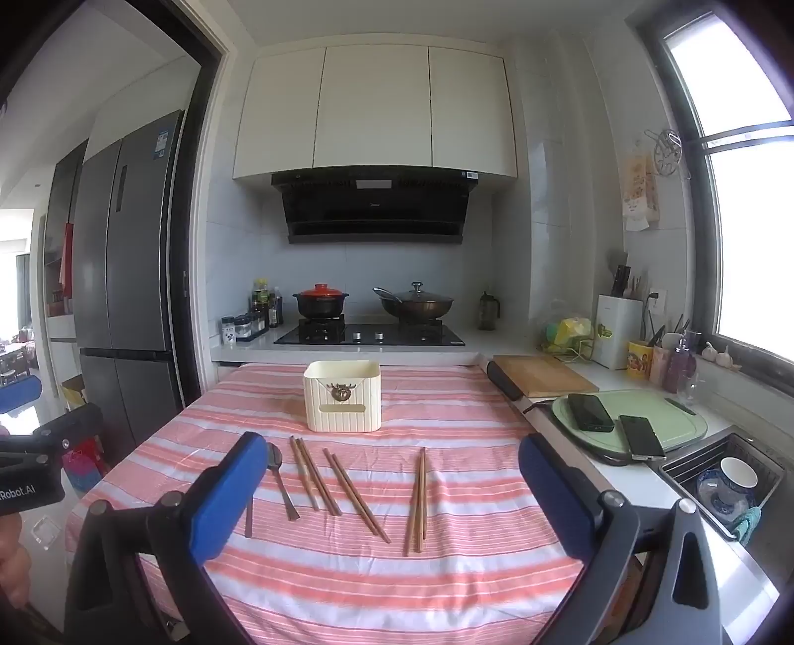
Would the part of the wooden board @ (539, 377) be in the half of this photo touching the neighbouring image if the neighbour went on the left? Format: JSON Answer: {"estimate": "no"}
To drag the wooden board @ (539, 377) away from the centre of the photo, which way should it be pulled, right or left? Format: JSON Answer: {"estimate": "right"}
